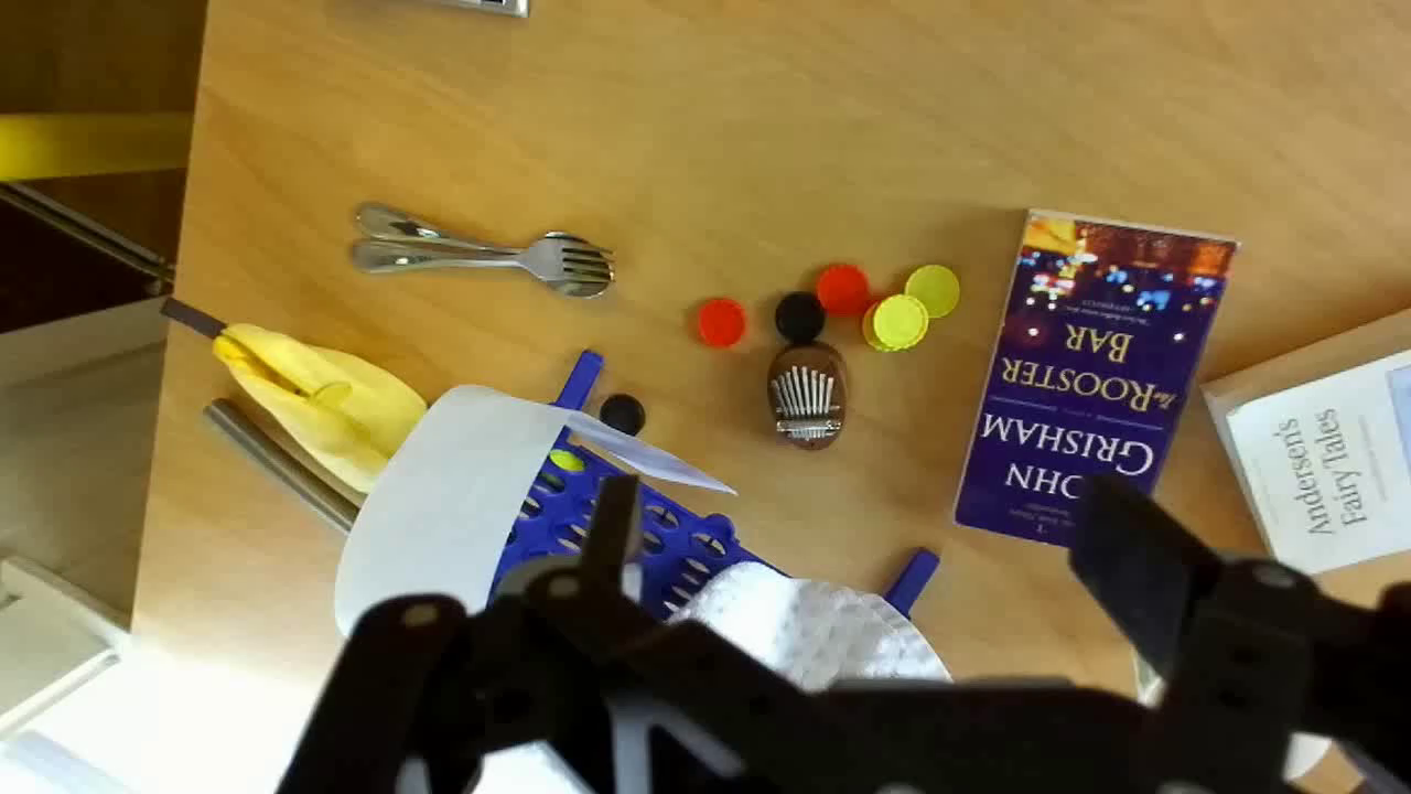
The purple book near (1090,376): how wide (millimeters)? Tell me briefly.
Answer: 105 mm or so.
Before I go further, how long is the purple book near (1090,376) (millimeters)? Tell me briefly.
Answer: Maybe 189 mm.
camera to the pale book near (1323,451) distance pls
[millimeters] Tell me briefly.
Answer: The depth is 434 mm.
